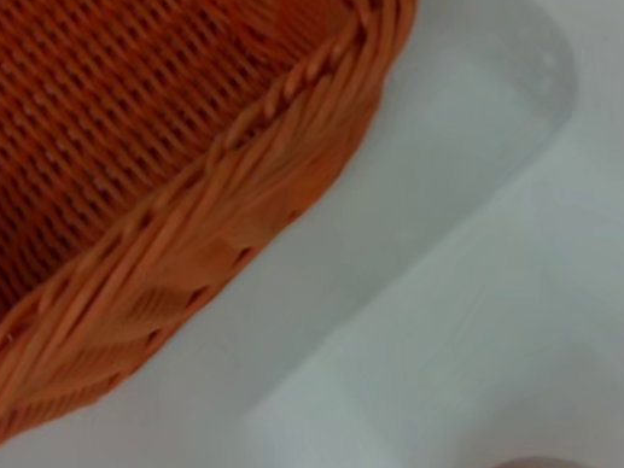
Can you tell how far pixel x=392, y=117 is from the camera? 24.9 cm
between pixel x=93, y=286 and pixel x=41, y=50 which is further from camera Pixel x=41, y=50
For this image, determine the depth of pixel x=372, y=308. 23.6 cm
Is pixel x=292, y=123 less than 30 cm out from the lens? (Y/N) Y
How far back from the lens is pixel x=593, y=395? 20.8 cm
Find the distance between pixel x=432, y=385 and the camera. 22.4 cm
